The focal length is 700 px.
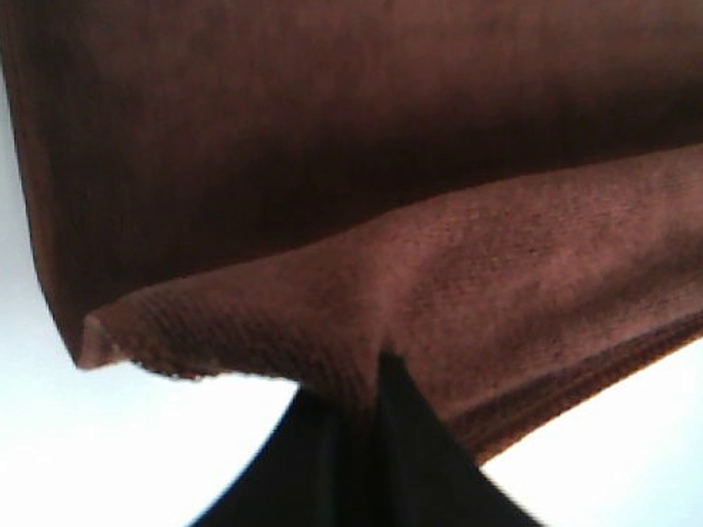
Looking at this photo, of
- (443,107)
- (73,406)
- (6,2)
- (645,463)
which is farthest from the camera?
(645,463)

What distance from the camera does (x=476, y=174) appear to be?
227 mm

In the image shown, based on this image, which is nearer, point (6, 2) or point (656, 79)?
point (6, 2)

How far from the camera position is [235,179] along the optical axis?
0.18m

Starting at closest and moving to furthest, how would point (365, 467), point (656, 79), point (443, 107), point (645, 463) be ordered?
point (365, 467)
point (443, 107)
point (656, 79)
point (645, 463)

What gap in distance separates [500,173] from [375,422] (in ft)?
0.50

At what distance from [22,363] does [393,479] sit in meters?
0.12

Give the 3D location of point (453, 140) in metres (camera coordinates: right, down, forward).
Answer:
(0.032, -0.039, 0.220)

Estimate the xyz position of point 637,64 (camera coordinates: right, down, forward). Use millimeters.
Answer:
(104, -73, 256)

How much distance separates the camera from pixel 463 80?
0.710ft

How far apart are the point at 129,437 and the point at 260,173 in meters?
0.08

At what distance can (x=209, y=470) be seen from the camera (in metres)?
0.20

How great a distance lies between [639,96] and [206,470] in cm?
19.8

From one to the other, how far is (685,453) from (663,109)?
17.6 cm

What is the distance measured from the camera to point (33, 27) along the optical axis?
0.15m

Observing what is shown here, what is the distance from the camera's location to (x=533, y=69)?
231 millimetres

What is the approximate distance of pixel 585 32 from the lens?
239 mm

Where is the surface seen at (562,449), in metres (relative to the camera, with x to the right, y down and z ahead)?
(0.085, 0.075, 0.292)

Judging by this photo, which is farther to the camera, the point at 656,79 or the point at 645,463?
the point at 645,463

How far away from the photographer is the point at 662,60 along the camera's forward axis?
262 mm

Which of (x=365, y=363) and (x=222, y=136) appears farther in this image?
(x=222, y=136)

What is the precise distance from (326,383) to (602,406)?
231 mm

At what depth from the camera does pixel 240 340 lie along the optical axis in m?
0.10
